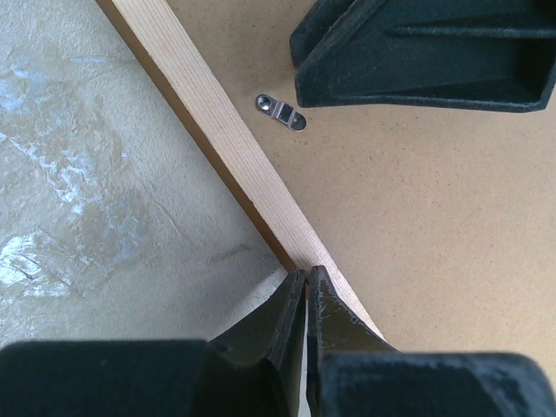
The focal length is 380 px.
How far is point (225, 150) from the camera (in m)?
0.135
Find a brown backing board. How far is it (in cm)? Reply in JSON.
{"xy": [413, 151], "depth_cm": 18.6}
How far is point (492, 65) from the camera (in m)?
0.122
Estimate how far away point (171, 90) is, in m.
0.127
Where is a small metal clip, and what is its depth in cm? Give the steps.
Location: (275, 108)
Edges: (256, 97), (305, 126)
Size in the image = √((305 − 256)² + (126 − 97)²) = 57 px
Physical size ≈ 2.3 cm
Distance = focal length × physical size / size in the image = 380 × 2.3 / 57 = 15.3 cm
